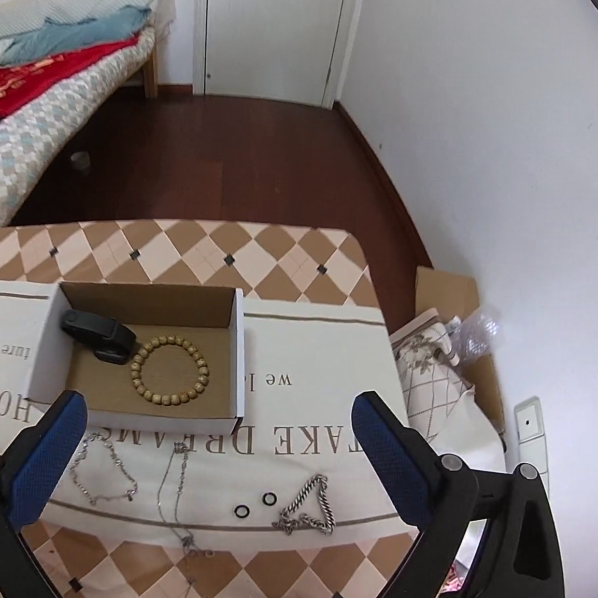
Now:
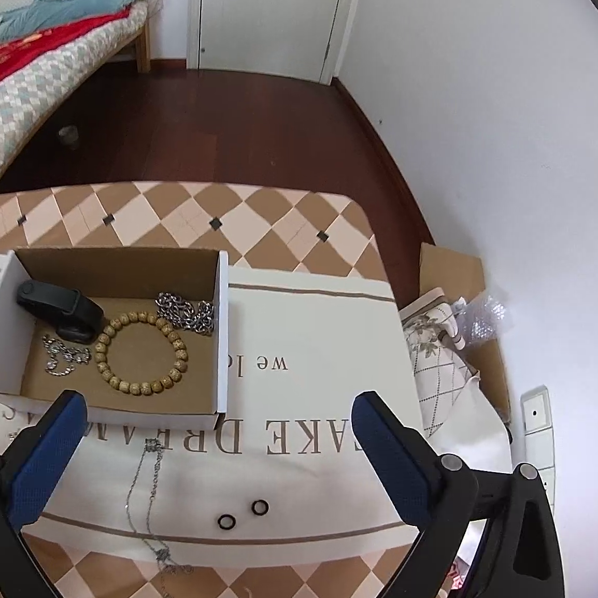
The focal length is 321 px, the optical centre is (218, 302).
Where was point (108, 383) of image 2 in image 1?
[142, 396]
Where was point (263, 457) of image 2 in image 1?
[272, 457]
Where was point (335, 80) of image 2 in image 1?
[337, 104]
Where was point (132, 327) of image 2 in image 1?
[162, 349]
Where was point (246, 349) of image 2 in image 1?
[257, 367]
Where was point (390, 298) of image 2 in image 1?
[382, 323]
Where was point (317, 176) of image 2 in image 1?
[320, 203]
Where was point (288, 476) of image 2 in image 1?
[293, 473]
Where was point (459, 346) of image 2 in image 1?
[454, 363]
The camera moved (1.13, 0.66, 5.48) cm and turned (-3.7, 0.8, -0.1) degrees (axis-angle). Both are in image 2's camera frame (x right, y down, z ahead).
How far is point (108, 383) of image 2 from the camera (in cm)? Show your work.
Match in image 1: (142, 396)
Lens distortion: too large to triangulate
Estimated depth ≈ 24.9 cm
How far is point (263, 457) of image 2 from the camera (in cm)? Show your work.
Match in image 1: (272, 457)
Lens distortion: too large to triangulate
Estimated depth ≈ 22.7 cm
